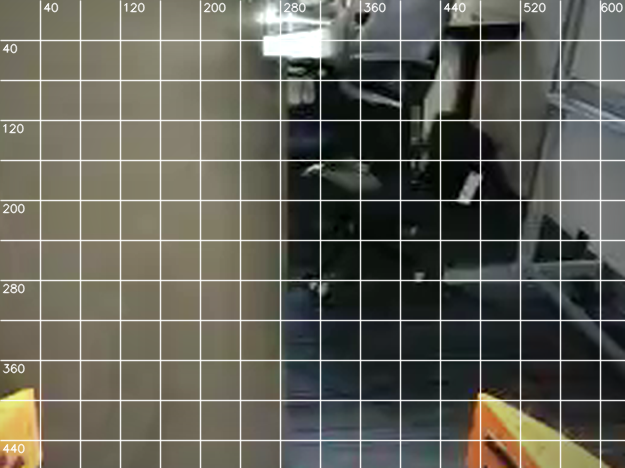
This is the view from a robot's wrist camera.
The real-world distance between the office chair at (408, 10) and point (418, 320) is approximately 98 cm.
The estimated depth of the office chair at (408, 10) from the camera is 193 cm.
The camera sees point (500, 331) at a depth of 183 cm.
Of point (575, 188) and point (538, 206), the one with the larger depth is point (575, 188).
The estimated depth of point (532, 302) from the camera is 199 cm.
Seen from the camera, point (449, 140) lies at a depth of 293 cm.
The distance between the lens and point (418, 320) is 188 cm.
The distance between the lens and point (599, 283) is 206 cm.
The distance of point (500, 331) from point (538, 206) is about 42 cm.
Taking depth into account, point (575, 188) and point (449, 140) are 78 cm apart.
